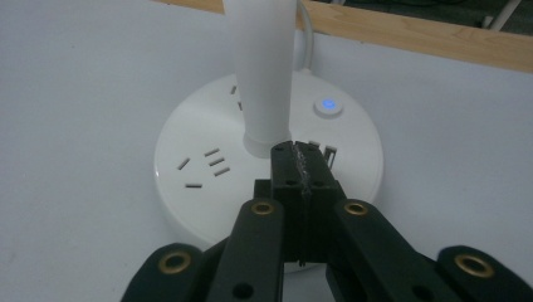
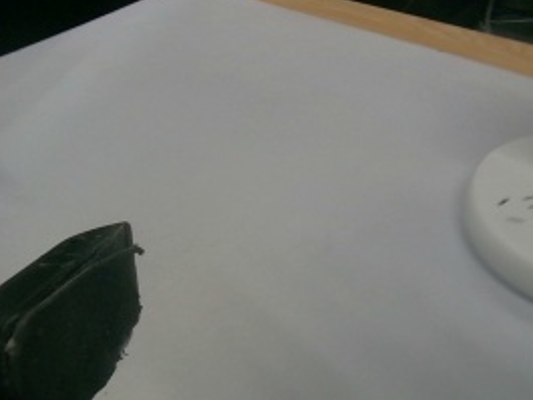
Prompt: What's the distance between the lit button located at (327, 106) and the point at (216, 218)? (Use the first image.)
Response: Around 8.4 cm.

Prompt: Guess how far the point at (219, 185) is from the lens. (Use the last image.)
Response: It's roughly 30.9 cm from the lens.

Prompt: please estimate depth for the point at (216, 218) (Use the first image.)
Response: Around 11.6 cm.

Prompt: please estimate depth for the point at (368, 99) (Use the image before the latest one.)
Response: That's 19.9 cm.

